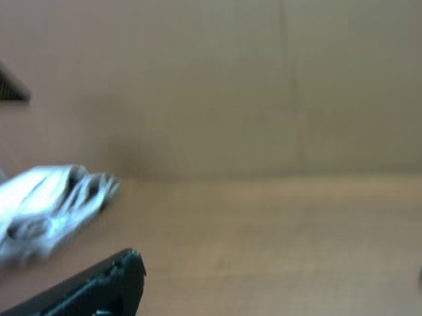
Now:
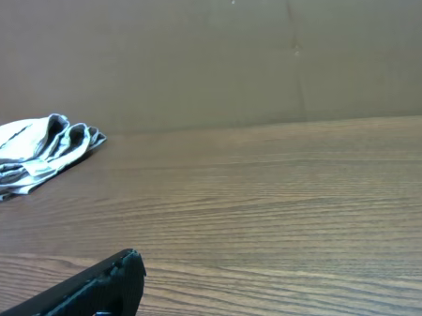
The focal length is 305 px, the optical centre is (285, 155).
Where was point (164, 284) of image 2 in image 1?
out of view
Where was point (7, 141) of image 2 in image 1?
[29, 193]
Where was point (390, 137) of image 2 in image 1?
[385, 200]
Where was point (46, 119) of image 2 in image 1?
[64, 169]
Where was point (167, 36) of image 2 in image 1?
[180, 97]
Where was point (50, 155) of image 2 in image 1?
[71, 205]
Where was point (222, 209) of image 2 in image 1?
[234, 277]
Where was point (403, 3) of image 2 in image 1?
[398, 78]
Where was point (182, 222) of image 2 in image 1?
[199, 291]
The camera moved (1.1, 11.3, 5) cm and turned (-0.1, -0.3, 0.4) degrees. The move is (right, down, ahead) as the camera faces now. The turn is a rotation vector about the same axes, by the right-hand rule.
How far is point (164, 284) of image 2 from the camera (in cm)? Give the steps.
In image 1: out of view, so can't triangulate
Estimated depth: about 31.5 cm
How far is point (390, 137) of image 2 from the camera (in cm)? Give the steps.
In image 1: (385, 200)
Lens distortion: small
Corrected for the turn = (385, 200) rotated by (0.1, 0.3, -0.4) degrees = (387, 199)
Disparity in y = 199 - 137 = 62 px
Pixels from centre = 199 - 155 = 44 px
Depth = (focal length * move down - pixels from centre * move ahead) / disparity = (305 * 11.3 - 44 * 5) / 62 = (3446.5 - 220) / 62 = 3226.5 / 62 = 52.0 cm
